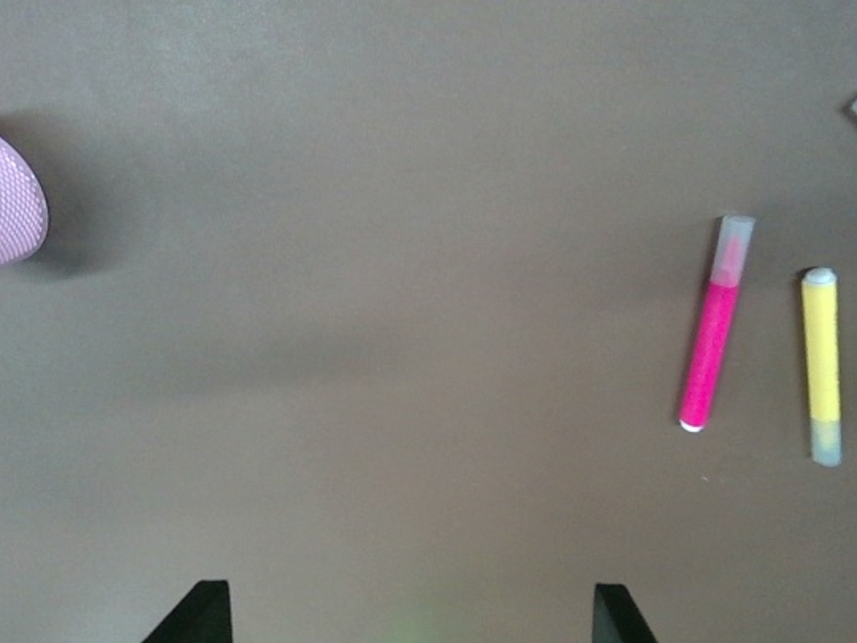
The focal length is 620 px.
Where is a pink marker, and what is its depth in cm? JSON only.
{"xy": [737, 229], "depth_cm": 32.1}
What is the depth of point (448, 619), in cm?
51.3
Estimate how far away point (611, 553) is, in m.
0.46
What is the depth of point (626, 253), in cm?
34.1
